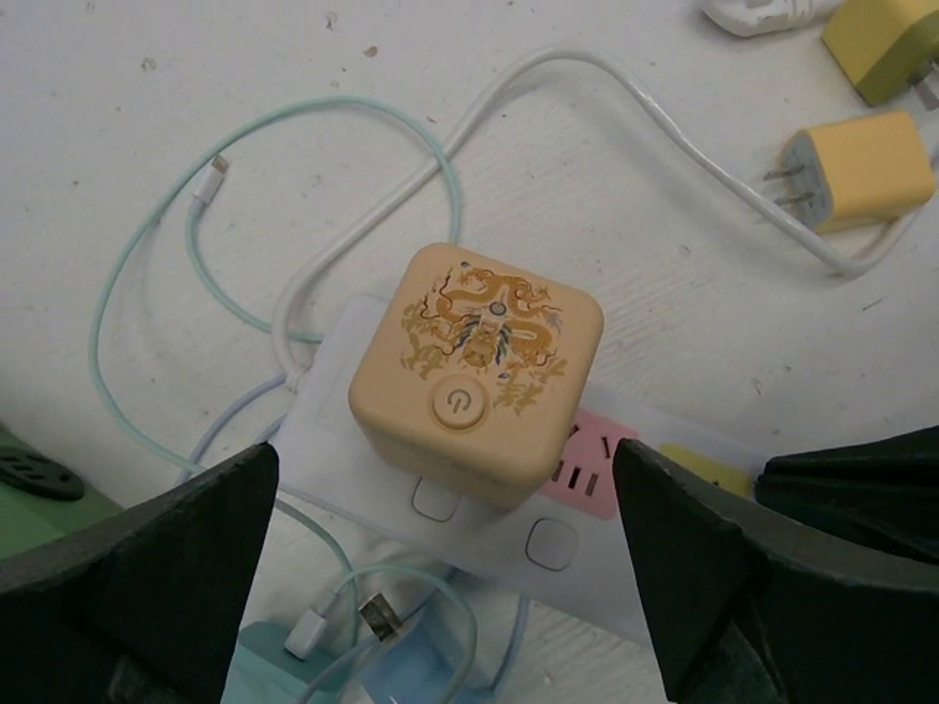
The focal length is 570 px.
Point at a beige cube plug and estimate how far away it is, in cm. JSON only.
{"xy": [477, 367], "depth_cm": 14.5}
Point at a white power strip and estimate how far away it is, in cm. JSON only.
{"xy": [484, 521], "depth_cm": 19.4}
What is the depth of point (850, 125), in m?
0.228
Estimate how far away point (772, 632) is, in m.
0.074
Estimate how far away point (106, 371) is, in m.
0.242
